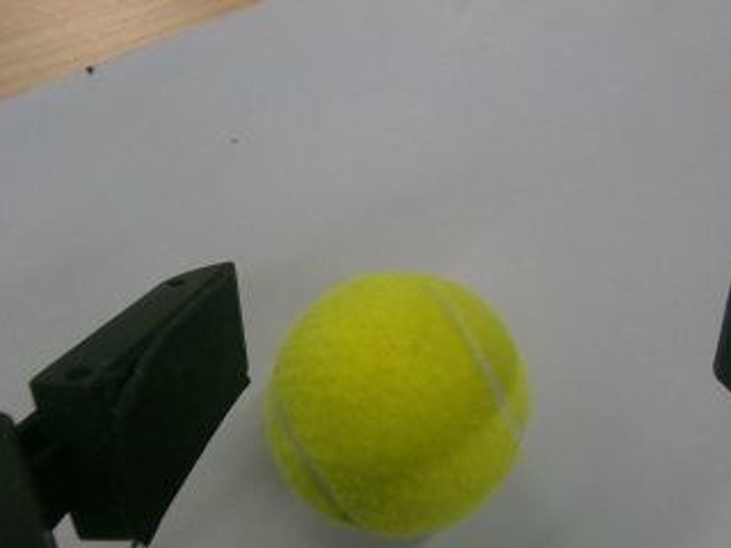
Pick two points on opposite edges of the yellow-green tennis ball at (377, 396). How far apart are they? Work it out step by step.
Actual span ~ 6.0 cm
Endpoints: (274, 366), (520, 438)
Apparent span = sqrt((520 - 274)**2 + (438 - 366)**2) = 256 px
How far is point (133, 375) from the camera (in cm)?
6.3
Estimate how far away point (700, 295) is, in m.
0.214
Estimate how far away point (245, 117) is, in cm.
18.7
